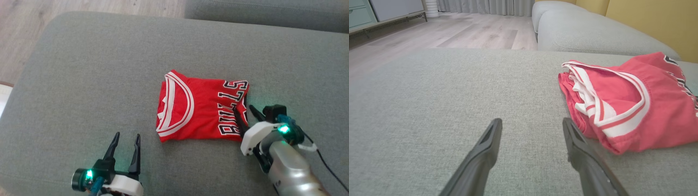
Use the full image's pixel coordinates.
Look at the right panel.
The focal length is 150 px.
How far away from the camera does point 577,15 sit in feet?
3.338

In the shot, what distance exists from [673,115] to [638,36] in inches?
27.22

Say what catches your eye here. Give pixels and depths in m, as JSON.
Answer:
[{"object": "yellow backrest", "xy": [675, 22], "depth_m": 0.684}]

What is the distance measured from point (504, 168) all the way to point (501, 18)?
10.601ft

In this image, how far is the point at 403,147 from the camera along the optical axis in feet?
0.509

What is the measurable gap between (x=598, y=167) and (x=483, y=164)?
55mm

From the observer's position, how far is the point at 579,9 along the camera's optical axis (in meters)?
1.460

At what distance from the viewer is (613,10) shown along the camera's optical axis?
1292mm

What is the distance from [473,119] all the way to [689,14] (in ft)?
3.186

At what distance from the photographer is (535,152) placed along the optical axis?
15.0 cm

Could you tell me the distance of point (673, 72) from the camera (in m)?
0.206

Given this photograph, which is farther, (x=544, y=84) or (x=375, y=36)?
(x=375, y=36)

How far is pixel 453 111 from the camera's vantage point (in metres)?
0.195

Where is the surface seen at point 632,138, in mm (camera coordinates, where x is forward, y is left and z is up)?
(126, -96, -35)

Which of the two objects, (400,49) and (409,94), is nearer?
(409,94)

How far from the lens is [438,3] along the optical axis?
3.322 meters

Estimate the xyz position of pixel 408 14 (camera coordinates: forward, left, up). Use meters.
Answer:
(2.126, 1.522, 1.113)
